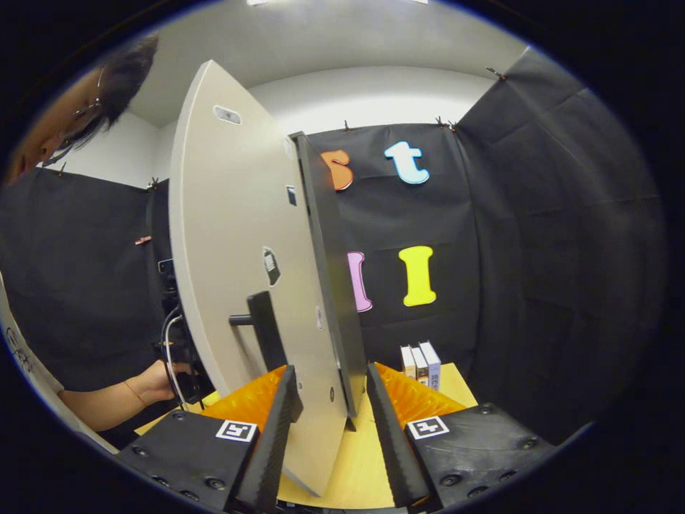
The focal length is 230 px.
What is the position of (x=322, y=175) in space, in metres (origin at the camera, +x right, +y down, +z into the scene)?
(-0.050, -0.239, 0.556)

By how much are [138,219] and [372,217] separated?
4.528 ft

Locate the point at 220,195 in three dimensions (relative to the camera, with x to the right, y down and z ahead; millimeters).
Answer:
(-101, -59, 167)

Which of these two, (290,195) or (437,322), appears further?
(437,322)

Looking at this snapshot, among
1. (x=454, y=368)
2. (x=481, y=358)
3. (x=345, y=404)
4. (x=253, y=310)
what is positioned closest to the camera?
(x=253, y=310)

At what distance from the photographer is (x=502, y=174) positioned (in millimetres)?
688

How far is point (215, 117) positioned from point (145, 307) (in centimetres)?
135.6

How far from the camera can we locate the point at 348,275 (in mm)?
658

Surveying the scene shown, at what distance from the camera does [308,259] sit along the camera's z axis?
393 mm

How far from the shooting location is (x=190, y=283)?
4.74 inches

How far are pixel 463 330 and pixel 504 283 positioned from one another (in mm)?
325

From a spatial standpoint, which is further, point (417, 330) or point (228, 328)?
point (417, 330)

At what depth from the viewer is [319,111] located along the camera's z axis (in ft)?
3.446

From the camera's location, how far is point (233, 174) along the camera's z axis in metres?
0.191

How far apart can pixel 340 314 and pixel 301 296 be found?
0.552 ft

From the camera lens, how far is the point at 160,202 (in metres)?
1.027

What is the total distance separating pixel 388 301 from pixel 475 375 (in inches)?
26.72

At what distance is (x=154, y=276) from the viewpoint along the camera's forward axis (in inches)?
38.27

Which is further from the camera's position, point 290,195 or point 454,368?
point 454,368

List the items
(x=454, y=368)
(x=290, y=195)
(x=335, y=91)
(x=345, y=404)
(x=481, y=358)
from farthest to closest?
(x=335, y=91), (x=481, y=358), (x=454, y=368), (x=345, y=404), (x=290, y=195)

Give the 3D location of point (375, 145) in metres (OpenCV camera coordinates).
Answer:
(0.165, -0.600, 0.972)

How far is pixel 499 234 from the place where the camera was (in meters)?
0.780

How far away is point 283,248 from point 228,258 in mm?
124
